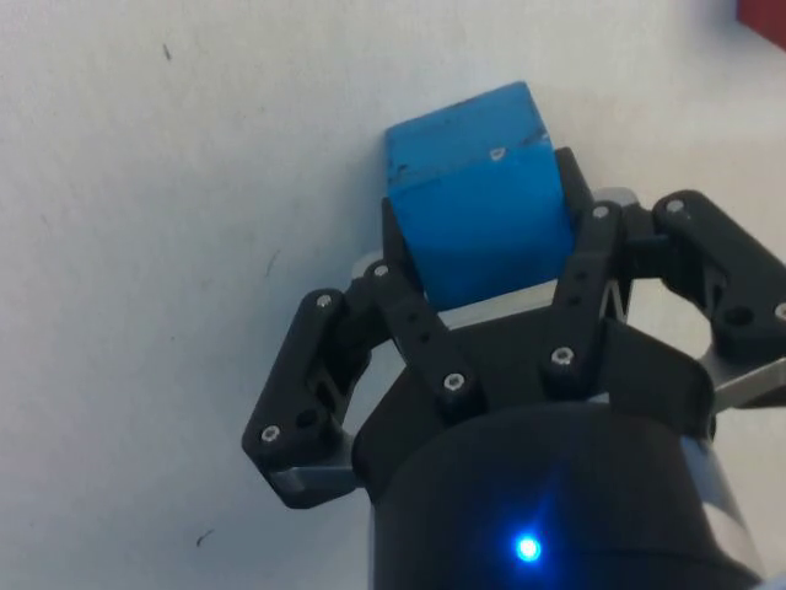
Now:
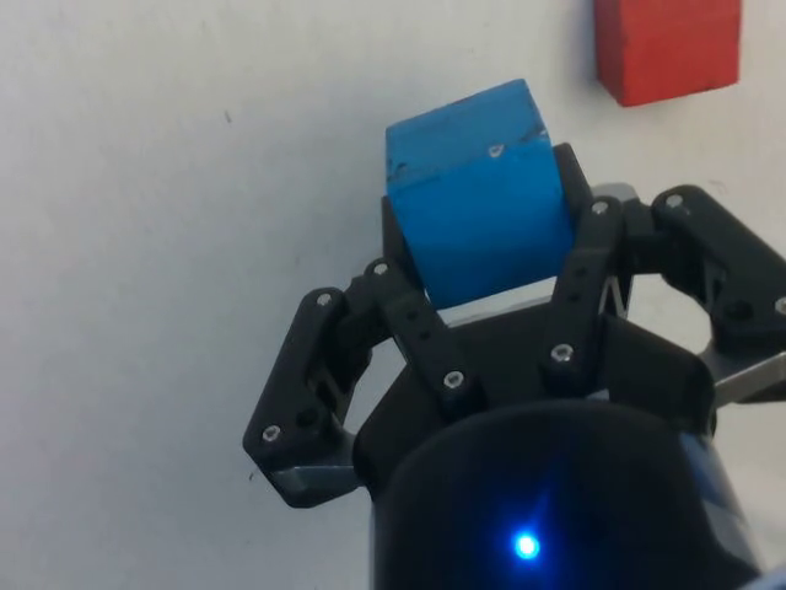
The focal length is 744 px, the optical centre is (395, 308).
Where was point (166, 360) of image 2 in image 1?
[83, 398]
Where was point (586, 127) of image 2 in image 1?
[712, 90]
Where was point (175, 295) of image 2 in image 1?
[93, 312]
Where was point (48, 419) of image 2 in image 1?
out of view
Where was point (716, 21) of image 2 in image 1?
out of view
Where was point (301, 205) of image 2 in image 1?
[282, 192]
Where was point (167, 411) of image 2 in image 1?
[87, 461]
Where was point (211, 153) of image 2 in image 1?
[146, 108]
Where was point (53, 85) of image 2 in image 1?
out of view
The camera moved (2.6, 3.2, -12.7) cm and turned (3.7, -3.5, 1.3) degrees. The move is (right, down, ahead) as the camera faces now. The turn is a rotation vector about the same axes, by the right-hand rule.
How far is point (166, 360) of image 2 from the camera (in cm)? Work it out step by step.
Same point in image 1: (83, 398)
Lens distortion: small
Corrected for the turn = (83, 398) rotated by (-3.7, 3.5, -1.3) degrees = (135, 451)
Parallax in y = 451 - 360 = 91 px
Pixels from centre = 451 - 308 = 143 px
Depth = (focal length * move down - pixels from centre * move ahead) / parallax = (744 * 3.2 - 143 * (-12.7)) / 91 = (2380.8 - (-1816.1)) / 91 = 4196.9 / 91 = 46.1 cm
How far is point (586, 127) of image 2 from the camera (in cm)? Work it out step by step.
Same point in image 1: (712, 90)
Lens distortion: small
Corrected for the turn = (712, 90) rotated by (-3.7, 3.5, -1.3) degrees = (757, 128)
Parallax in x = 757 - 586 = 171 px
Pixels from centre = 757 - 395 = 362 px
Depth = (focal length * move right - pixels from centre * move ahead) / parallax = (744 * 2.6 - 362 * (-12.7)) / 171 = (1934.4 - (-4597.4)) / 171 = 6531.8 / 171 = 38.2 cm
